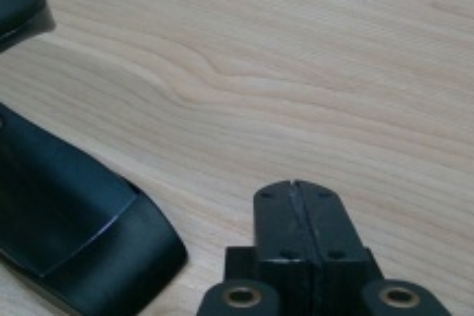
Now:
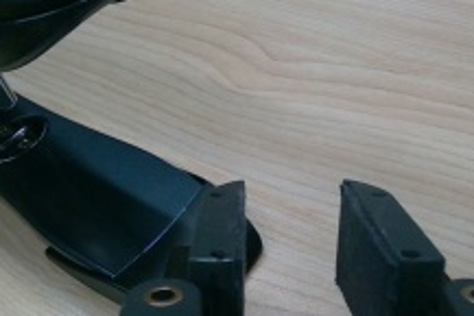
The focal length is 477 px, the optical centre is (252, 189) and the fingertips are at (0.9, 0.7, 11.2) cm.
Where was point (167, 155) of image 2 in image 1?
[111, 165]
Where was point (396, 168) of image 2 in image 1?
[327, 183]
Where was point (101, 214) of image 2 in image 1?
[42, 216]
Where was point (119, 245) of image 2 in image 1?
[52, 246]
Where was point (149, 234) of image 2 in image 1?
[82, 238]
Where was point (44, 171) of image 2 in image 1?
out of view
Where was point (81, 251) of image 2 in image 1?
[16, 249]
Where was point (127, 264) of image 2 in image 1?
[55, 265]
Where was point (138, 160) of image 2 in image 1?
[84, 165]
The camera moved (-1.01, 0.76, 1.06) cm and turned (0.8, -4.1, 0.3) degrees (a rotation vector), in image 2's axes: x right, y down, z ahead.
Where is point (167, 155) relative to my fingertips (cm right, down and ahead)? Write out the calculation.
Match in image 1: (111, 165)
Lens distortion: small
With the camera's turn undone = (111, 165) rotated by (-0.8, 4.1, -0.3) degrees = (147, 173)
Shift in x = 147 - 167 = -20 px
Pixels from centre = 147 - 252 = -105 px
Depth = (focal length · move right - pixels from centre · move ahead) / shift = (477 · (-1.01) - (-105) · 1.06) / (-20) = (-481.77 - (-111.3)) / (-20) = -370.47 / (-20) = 18.5 cm
Right of the camera = (x - centre x) · depth / focal length = (167 - 252) · 18.5 / 477 = -3.3 cm
Down from the camera = (y - centre y) · depth / focal length = (155 - 189) · 18.5 / 477 = -1.3 cm
From the fingertips = (right, down, depth) - fingertips = (-3.3, -1.3, 18.5) - (0.9, 0.7, 11.2) = (-4.2, -2.0, 7.3) cm
Between the fingers? no
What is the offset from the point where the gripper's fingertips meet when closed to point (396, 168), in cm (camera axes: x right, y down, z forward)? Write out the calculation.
Match in image 1: (327, 183)
Lens distortion: small
With the camera's turn undone = (327, 183) rotated by (-0.8, 4.1, -0.3) degrees = (362, 189)
Shift in x = 362 - 396 = -34 px
Pixels from centre = 362 - 252 = 110 px
Depth = (focal length · move right - pixels from centre · move ahead) / shift = (477 · (-1.01) - 110 · 1.06) / (-34) = (-481.77 - 116.6) / (-34) = -598.37 / (-34) = 17.6 cm
Right of the camera = (x - centre x) · depth / focal length = (396 - 252) · 17.6 / 477 = 5.3 cm
Down from the camera = (y - centre y) · depth / focal length = (168 - 189) · 17.6 / 477 = -0.8 cm
From the fingertips = (right, down, depth) - fingertips = (5.3, -0.8, 17.6) - (0.9, 0.7, 11.2) = (4.4, -1.5, 6.4) cm
Between the fingers? no
